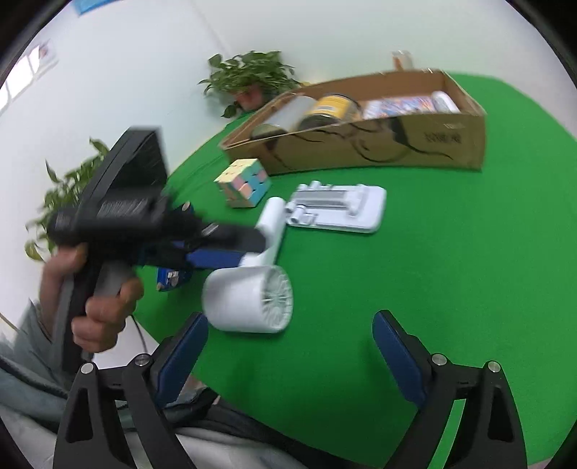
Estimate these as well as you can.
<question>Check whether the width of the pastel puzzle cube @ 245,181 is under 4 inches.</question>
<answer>Yes</answer>
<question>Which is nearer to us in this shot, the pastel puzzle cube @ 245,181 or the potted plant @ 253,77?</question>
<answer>The pastel puzzle cube</answer>
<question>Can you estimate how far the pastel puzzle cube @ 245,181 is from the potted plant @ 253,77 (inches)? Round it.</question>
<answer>Approx. 34 inches</answer>
